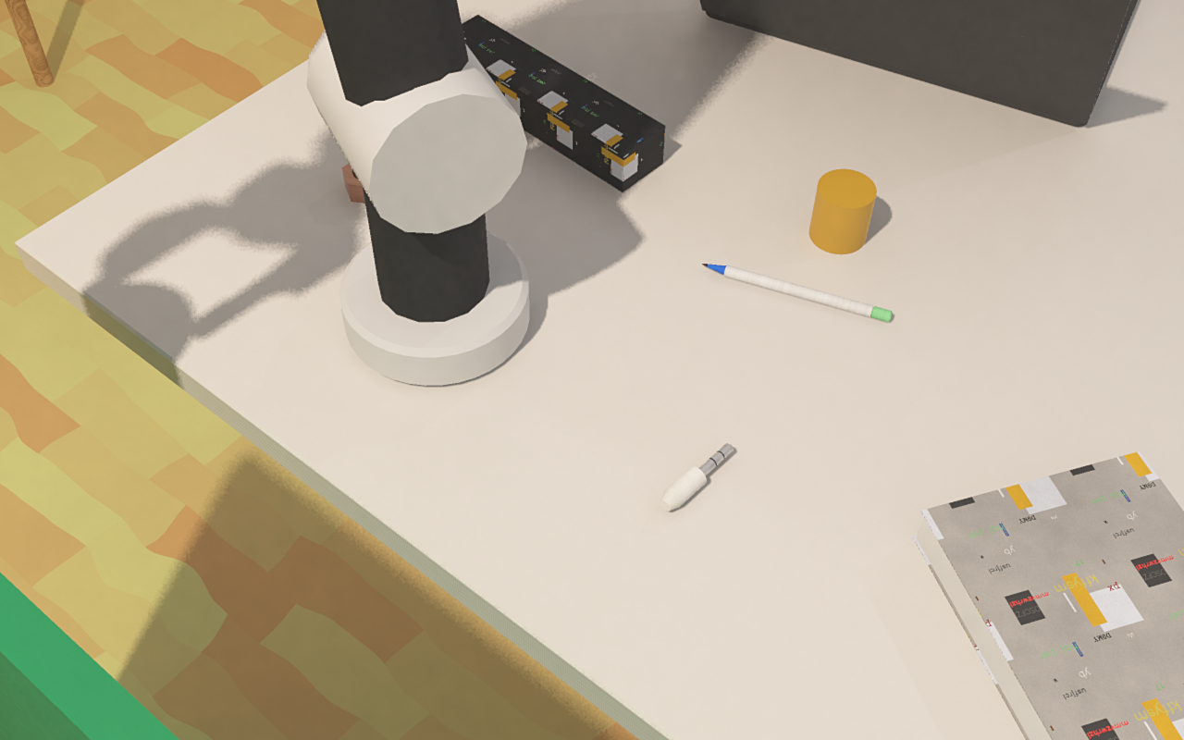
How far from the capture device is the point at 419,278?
0.80 metres

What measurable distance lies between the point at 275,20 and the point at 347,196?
4.532ft

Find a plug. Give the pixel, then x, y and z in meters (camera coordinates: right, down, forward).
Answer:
(692, 480), at (0.059, 0.065, 0.783)

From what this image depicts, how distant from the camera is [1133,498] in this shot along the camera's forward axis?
0.76 m

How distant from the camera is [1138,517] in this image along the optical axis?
2.468ft

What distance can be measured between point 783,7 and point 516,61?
21.6 cm

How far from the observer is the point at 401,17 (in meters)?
0.66

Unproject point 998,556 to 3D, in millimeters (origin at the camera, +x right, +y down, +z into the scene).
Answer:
(225, 103, 734)

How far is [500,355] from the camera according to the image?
2.775ft

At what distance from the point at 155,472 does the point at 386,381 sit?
0.87 meters

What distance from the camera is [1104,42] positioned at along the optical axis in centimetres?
89.0

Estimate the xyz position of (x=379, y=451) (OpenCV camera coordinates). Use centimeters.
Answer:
(-13.0, 5.0, 81.0)

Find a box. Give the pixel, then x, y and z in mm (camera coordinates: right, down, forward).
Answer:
(568, 108), at (-17, -191, 967)

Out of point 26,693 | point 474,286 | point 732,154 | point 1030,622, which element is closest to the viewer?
point 26,693

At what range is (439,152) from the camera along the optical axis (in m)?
0.71

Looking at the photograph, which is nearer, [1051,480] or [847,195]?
[1051,480]

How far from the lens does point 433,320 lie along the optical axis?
83.1 centimetres

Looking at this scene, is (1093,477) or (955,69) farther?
(955,69)

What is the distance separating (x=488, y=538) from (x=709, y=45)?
50.3cm
